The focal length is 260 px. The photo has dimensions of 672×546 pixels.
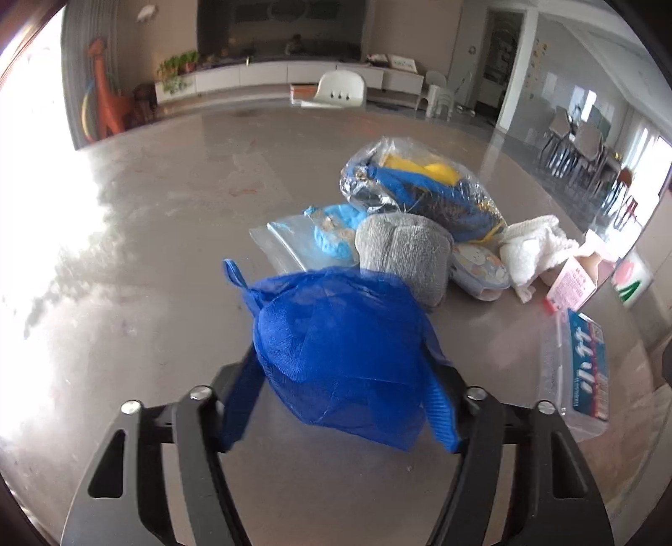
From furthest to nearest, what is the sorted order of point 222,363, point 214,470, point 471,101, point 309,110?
point 471,101 > point 309,110 > point 222,363 > point 214,470

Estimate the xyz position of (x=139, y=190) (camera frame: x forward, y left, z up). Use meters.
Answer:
(0.207, 0.215, 0.099)

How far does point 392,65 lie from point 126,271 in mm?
2728

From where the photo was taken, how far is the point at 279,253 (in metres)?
0.139

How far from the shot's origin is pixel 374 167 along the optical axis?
14.5cm

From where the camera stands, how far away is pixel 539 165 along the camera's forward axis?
1897 mm

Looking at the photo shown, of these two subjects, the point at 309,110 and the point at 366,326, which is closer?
the point at 366,326

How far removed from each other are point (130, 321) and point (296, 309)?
0.113 meters

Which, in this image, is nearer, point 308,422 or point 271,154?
point 308,422

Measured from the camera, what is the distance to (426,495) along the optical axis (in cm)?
7.9

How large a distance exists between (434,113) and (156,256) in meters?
2.834

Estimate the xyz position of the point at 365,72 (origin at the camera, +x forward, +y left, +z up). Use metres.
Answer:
(1.761, -0.253, 1.900)

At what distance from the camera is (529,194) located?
29.9 centimetres

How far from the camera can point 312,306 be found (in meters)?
0.092

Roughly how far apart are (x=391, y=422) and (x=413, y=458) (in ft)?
0.098

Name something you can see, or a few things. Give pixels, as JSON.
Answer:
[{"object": "blue mesh bag", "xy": [336, 344]}]

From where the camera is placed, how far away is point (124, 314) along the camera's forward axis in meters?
0.119

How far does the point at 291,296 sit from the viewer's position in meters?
0.095
